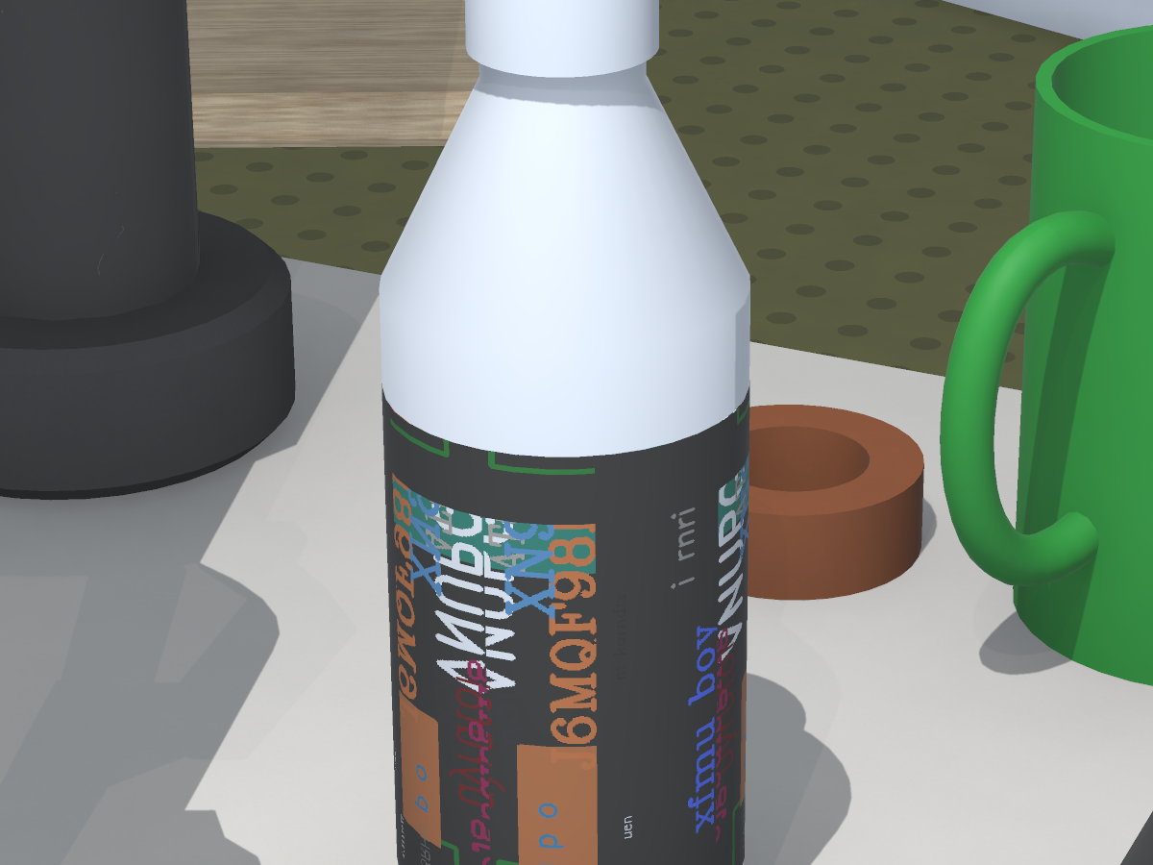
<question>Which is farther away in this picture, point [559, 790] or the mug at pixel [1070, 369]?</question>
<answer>mug at pixel [1070, 369]</answer>
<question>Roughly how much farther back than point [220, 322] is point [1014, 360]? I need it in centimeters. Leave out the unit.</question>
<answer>197.9</answer>
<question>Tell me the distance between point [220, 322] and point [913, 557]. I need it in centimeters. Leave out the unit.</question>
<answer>15.7</answer>
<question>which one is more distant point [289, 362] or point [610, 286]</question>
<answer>point [289, 362]</answer>
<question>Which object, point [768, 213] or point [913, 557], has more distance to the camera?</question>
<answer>point [768, 213]</answer>
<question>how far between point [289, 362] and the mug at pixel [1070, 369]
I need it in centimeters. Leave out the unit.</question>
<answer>19.8</answer>
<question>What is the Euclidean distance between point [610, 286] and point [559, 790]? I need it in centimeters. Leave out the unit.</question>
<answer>8.6</answer>
